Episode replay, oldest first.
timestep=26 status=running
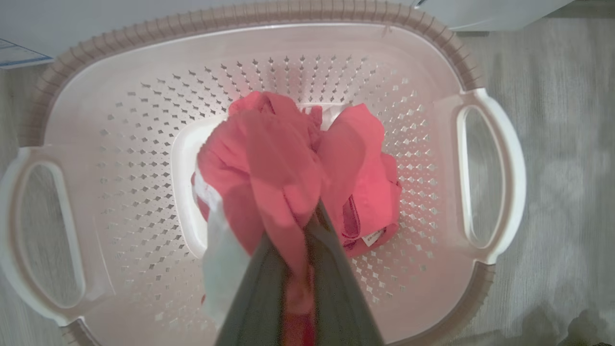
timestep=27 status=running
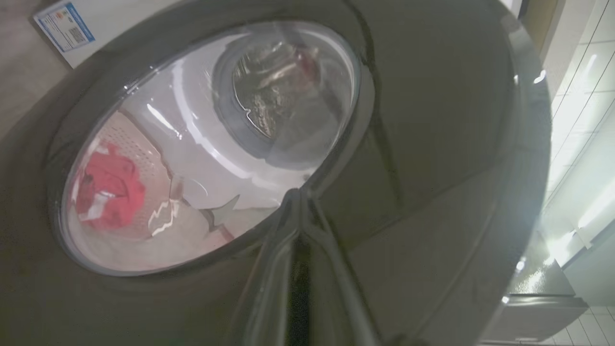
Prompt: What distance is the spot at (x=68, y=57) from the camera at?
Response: 41.1 cm

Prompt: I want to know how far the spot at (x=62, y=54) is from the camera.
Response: 40.6 cm

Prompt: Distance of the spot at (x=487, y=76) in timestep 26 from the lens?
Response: 31.5 cm

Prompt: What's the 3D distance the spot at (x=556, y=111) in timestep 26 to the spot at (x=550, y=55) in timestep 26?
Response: 8.3 cm

